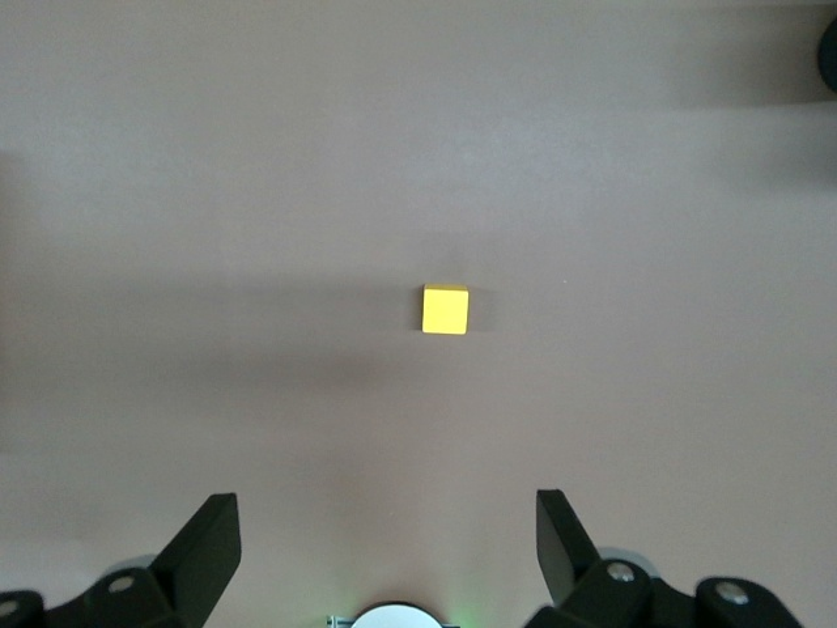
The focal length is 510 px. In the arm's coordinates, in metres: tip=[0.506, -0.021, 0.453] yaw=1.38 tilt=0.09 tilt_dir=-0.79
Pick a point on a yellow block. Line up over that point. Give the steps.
Yellow block: pixel (446, 301)
Where the gripper would land: (427, 299)
Offset right in the image ≈ 0.022 m
Offset up in the image ≈ -0.002 m
Image right, in the arm's axes = (cos(yaw), sin(yaw)) = (cos(1.38), sin(1.38)) = (0.190, 0.982)
Image up, in the arm's axes = (-sin(yaw), cos(yaw)) = (-0.982, 0.190)
Move = offset right × image right + offset up × image up = 0.022 × (0.190, 0.982) + (-0.002) × (-0.982, 0.190) = (0.006, 0.021) m
New position = tip + move = (0.506, -0.021) + (0.006, 0.021) = (0.512, 0.000) m
Length of the move = √(0.006² + 0.021²) = 0.022 m
Lined up before the move (within 0.02 m)? 0.022 ≥ 0.02, so no
